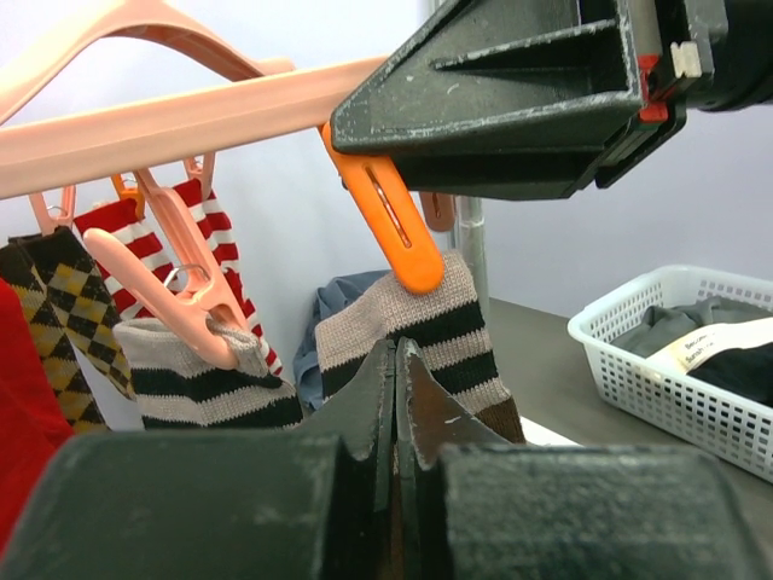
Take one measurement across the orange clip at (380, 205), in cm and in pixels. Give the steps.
Actual span: about 1.4 cm
Edge pixels: (363, 215), (407, 192)
Span in the image = sqrt((407 - 363)^2 + (215 - 192)^2) = 50 px
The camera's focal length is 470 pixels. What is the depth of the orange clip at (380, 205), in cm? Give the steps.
Distance from the camera = focal length * actual span / span in the image = 470 * 1.4 / 50 = 13.2 cm
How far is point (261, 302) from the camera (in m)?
0.667
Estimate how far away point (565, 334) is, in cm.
73.9
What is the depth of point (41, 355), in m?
0.332
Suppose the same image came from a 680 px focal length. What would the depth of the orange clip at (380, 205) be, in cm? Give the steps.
Distance from the camera = focal length * actual span / span in the image = 680 * 1.4 / 50 = 19.0 cm
